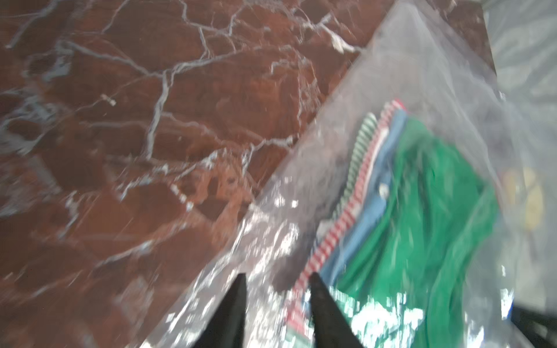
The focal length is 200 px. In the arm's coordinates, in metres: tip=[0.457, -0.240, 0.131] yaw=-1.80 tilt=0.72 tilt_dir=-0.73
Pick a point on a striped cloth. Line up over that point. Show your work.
Striped cloth: at (296, 320)
Where the gripper would land: (234, 241)
Offset right in the image ~ 0.060 m
Offset up in the image ~ -0.072 m
Image right, in the arm's axes = (cos(yaw), sin(yaw)) = (cos(-1.80), sin(-1.80)) = (-0.227, -0.974)
Image up, in the arm's axes = (-sin(yaw), cos(yaw)) = (0.974, -0.227)
Move = offset right * image right + offset up * image up = 0.060 * (-0.227, -0.974) + (-0.072) * (0.974, -0.227) = (-0.084, -0.042) m
Target = tip + move = (0.457, -0.240) + (-0.084, -0.042) = (0.373, -0.282) m
Distance to move = sqrt((-0.084)**2 + (-0.042)**2) = 0.094 m
Lined up before moving (within 0.02 m)? 0.094 >= 0.02, so no
